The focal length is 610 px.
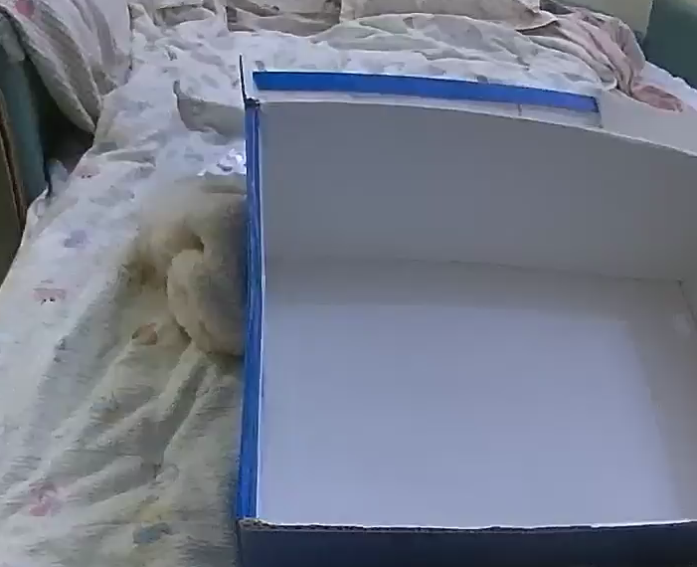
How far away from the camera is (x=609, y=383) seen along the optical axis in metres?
0.38

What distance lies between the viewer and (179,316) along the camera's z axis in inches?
15.04

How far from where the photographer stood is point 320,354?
36.6 cm

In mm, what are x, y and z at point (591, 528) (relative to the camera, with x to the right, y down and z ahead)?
(87, 80, 189)

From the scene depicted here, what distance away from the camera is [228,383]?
1.203 feet

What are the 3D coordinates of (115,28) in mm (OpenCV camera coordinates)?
(-310, -380, 779)

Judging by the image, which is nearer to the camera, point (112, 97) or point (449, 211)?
point (449, 211)

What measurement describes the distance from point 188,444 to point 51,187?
386 millimetres

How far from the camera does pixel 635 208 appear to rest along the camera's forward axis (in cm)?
38.6

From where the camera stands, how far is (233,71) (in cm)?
92.8

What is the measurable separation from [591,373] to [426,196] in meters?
0.15

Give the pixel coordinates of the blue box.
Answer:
(244, 349)

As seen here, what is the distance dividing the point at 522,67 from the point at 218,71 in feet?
1.75

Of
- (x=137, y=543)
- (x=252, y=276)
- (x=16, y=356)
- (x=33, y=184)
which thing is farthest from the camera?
(x=33, y=184)

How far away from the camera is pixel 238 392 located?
0.36 m

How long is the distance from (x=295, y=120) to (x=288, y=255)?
0.11 metres

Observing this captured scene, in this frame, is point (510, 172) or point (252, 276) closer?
point (252, 276)

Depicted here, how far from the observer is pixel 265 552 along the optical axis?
0.665 ft
